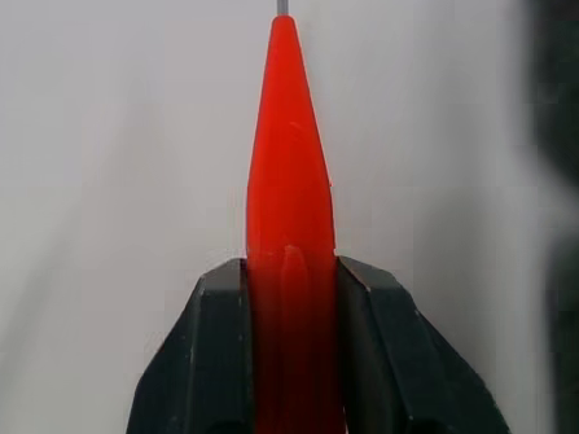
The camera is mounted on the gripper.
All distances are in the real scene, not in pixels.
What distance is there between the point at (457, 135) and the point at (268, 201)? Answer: 93 mm.
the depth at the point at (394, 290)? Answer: 79 mm.
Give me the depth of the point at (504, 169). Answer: 155 mm.
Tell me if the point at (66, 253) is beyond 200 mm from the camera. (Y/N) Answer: N.
